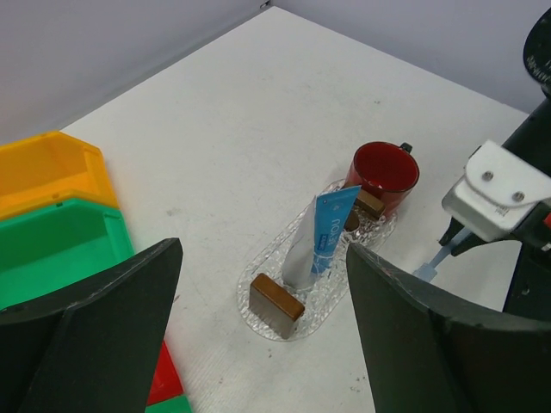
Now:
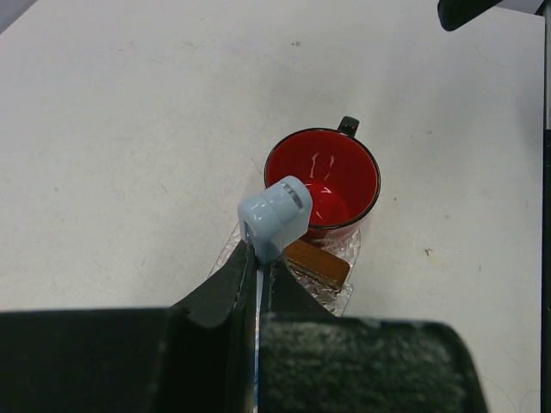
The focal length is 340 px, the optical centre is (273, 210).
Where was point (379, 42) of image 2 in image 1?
[434, 114]
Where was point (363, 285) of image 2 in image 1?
[393, 247]
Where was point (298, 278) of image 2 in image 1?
[360, 214]
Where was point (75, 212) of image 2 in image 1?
[222, 161]
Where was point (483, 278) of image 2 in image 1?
[472, 265]
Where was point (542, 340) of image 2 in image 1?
[503, 309]
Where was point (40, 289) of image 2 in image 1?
[196, 196]
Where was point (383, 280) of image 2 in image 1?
[406, 248]
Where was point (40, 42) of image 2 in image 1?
[214, 63]
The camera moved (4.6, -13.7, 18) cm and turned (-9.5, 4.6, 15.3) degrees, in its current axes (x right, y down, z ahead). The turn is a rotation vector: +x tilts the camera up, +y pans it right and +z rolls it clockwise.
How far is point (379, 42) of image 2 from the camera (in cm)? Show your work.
Match in image 1: (434, 114)
Lens distortion: small
Without the rotation = (434, 114) rotated by (9.5, -4.6, -15.3) degrees = (373, 16)
Shift in y = 16 - 42 = -26 px
Pixels from centre = 16 - 210 = -194 px
Depth = (focal length * move down - pixels from centre * move ahead) / shift = (340 * (-13.7) - (-194) * 18) / (-26) = (-4658 - (-3492)) / (-26) = -1166 / (-26) = 44.8 cm
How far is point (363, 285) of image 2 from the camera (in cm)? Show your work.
Match in image 1: (393, 247)
Lens distortion: small
Without the rotation = (393, 247) rotated by (9.5, -4.6, -15.3) degrees = (362, 162)
Shift in y = 162 - 285 = -123 px
Pixels from centre = 162 - 210 = -48 px
Depth = (focal length * move down - pixels from centre * move ahead) / shift = (340 * (-13.7) - (-48) * 18) / (-123) = (-4658 - (-864)) / (-123) = -3794 / (-123) = 30.8 cm
